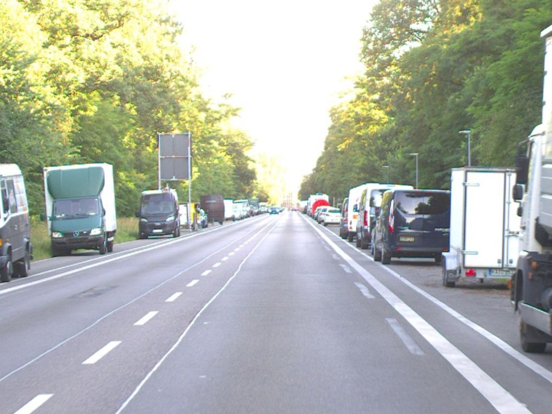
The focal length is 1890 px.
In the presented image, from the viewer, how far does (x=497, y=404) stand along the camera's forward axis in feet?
48.3

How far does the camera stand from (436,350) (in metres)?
20.3

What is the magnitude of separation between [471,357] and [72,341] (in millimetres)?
4996

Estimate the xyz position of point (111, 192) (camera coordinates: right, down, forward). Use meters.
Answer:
(-5.90, -0.53, 68.03)

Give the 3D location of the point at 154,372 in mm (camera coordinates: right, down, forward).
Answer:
(-1130, 1528, 17561)

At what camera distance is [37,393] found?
51.4 ft

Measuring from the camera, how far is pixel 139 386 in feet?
53.1

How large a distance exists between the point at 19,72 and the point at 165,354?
5286 centimetres

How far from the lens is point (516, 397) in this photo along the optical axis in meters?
15.4

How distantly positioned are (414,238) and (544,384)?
32.8 metres

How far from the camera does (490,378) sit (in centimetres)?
1708

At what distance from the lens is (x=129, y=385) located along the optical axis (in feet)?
53.1

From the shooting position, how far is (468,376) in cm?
1716

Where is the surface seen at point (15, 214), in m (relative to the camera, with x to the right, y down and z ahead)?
(-5.78, 0.16, 42.14)

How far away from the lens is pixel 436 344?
2105 cm
